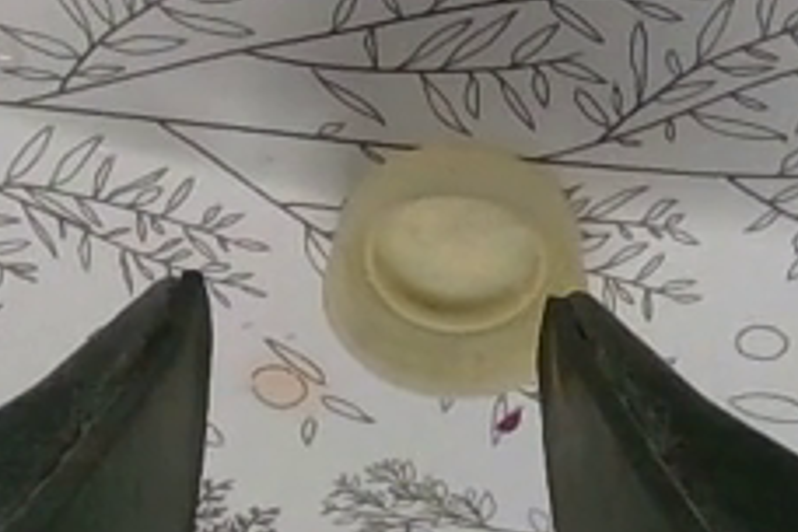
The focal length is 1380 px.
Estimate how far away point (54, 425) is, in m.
0.101
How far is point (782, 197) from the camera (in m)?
0.161
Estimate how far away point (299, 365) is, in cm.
18.1
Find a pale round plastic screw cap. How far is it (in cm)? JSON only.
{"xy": [456, 239], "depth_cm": 16.3}
